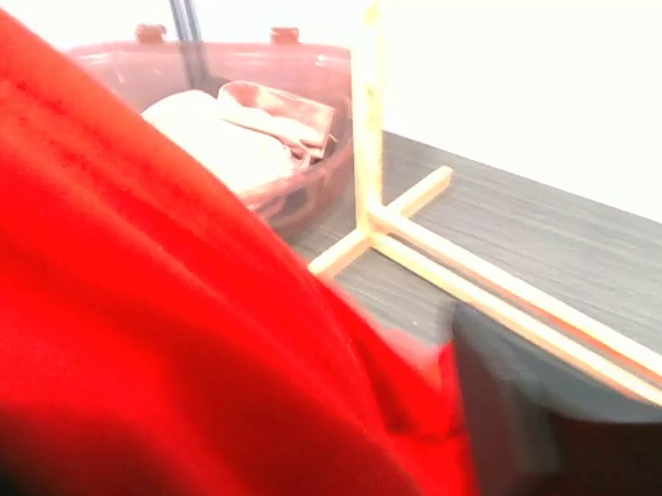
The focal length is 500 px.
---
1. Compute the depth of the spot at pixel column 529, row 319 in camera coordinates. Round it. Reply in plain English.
Roughly 0.41 m from the viewpoint.
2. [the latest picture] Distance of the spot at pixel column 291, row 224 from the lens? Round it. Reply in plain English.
About 0.49 m from the camera.
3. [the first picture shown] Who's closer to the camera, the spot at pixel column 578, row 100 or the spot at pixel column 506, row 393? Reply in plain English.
The spot at pixel column 506, row 393.
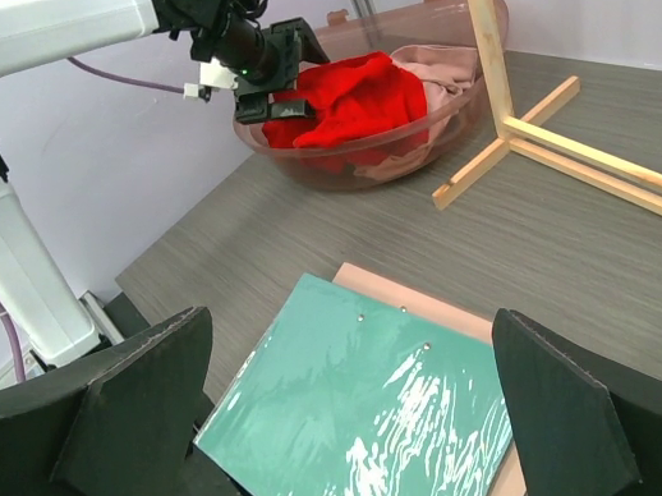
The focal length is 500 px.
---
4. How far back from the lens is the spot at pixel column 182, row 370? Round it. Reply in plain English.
0.12 m.
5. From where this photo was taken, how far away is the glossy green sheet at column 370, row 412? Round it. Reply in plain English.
I'd say 0.49 m.
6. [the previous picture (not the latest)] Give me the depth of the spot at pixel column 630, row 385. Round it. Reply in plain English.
It's 0.36 m away.
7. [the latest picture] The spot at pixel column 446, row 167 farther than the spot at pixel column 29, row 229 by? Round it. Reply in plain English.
The spot at pixel column 446, row 167 is farther by 0.24 m.
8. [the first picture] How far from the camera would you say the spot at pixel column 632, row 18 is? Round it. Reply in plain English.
About 0.44 m from the camera.
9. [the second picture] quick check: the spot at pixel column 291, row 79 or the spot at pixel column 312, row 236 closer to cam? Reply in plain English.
the spot at pixel column 291, row 79
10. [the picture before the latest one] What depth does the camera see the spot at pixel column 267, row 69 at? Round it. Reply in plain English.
0.64 m or so.
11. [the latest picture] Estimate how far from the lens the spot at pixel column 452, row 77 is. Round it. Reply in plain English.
The spot at pixel column 452, row 77 sits about 0.73 m away.
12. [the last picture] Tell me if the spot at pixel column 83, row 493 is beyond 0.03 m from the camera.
Yes.
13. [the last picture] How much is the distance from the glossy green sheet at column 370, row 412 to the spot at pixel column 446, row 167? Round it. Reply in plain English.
Roughly 0.36 m.
